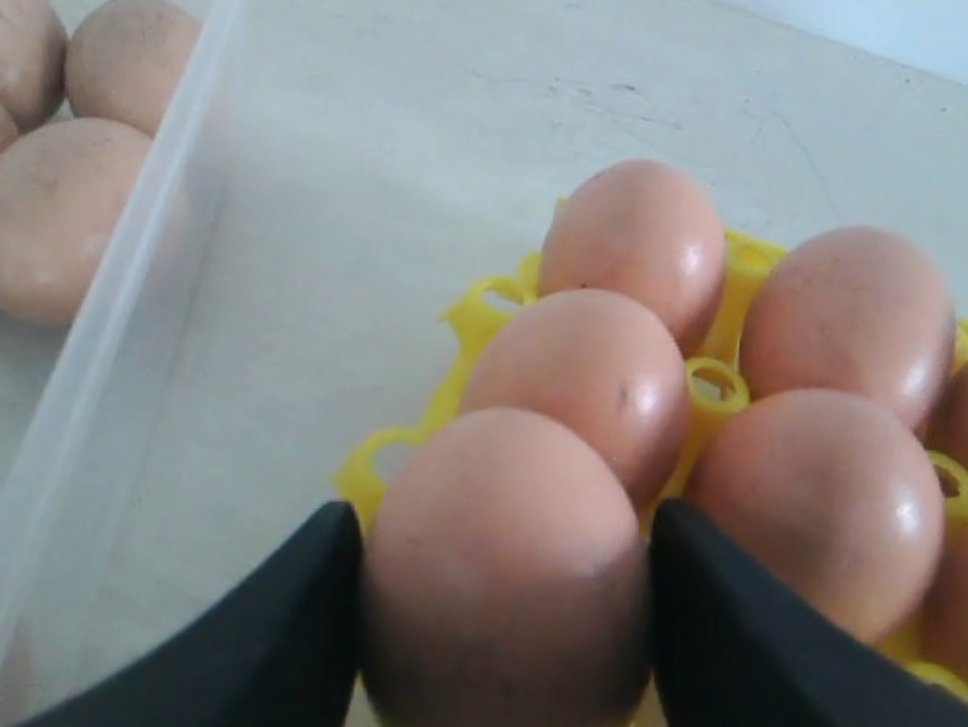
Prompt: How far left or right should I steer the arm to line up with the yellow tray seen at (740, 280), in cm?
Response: 4.8 cm to the right, roughly.

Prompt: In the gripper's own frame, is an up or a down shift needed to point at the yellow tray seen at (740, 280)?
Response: Move up.

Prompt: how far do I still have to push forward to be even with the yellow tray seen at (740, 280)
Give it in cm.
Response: Roughly 5.3 cm ahead of the tips.

